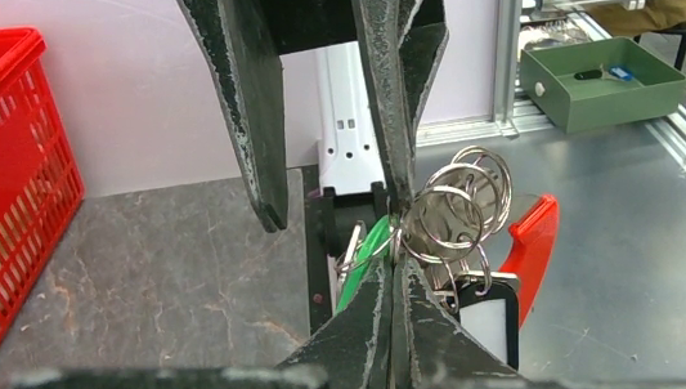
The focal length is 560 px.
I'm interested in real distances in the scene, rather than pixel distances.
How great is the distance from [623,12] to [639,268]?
84.1cm

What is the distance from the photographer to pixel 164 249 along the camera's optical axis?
0.744m

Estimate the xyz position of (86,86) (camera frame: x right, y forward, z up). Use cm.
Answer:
(-34.8, 80.1, 14.7)

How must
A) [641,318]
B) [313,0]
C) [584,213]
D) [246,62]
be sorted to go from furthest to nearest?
1. [584,213]
2. [641,318]
3. [313,0]
4. [246,62]

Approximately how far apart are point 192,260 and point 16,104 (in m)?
0.267

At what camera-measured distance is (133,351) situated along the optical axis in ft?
2.051

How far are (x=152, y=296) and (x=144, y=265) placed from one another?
0.059 meters

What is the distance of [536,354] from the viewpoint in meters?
0.546

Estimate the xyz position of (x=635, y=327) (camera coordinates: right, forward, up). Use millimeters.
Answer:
(308, 554, -141)

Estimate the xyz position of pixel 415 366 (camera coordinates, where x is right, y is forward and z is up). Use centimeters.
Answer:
(1.0, 7.9, -2.5)

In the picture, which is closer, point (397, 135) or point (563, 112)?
point (397, 135)

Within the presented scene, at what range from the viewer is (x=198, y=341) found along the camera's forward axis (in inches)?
24.53

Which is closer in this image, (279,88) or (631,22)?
(279,88)

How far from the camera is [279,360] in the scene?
590 mm

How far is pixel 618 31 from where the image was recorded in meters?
1.252

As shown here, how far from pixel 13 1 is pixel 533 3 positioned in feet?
3.158

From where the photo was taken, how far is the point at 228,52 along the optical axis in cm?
13.5

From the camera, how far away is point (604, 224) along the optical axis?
674mm

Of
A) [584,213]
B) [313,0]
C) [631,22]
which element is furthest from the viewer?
[631,22]

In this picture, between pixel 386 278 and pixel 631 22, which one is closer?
pixel 386 278

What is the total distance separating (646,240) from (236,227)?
1.723 feet

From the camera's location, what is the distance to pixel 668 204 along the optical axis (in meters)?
0.686

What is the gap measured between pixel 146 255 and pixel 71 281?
0.090m
